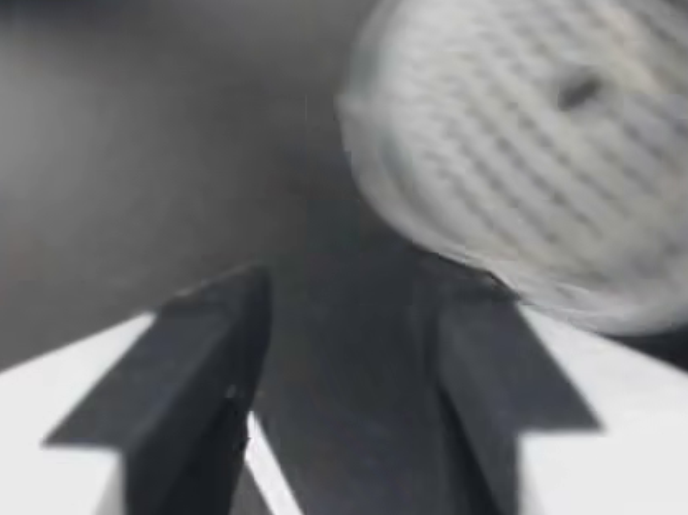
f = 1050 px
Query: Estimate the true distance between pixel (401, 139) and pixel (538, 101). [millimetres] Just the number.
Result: 46
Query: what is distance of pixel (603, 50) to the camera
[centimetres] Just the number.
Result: 31.7
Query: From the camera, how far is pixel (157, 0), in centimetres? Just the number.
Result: 47.8
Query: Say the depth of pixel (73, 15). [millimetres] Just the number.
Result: 508
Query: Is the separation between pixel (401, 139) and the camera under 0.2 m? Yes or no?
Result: no
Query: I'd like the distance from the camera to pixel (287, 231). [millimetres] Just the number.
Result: 386
